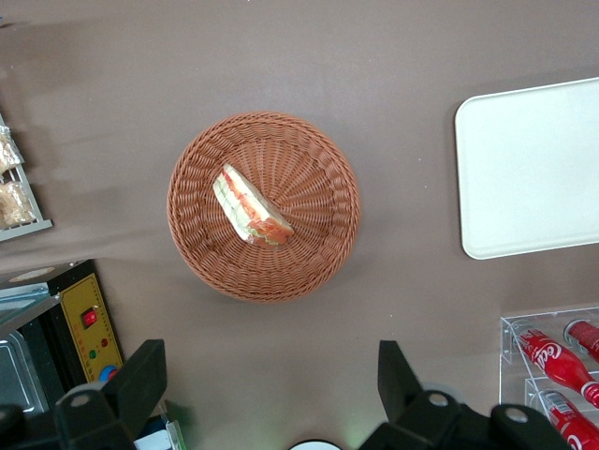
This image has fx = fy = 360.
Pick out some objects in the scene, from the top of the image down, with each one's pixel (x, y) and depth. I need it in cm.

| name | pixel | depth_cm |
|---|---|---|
| packaged bread | [10, 157] | 56.1 |
| brown wicker basket | [287, 158] | 57.7 |
| white tray | [528, 159] | 58.4 |
| gray rack | [18, 173] | 57.4 |
| packaged bread | [16, 208] | 58.1 |
| packaged bread | [252, 216] | 48.7 |
| white round object | [34, 274] | 57.9 |
| black and yellow machine | [57, 334] | 51.0 |
| red soda bottle | [561, 365] | 52.8 |
| clear plastic bin | [521, 382] | 67.1 |
| red soda bottle | [577, 430] | 50.9 |

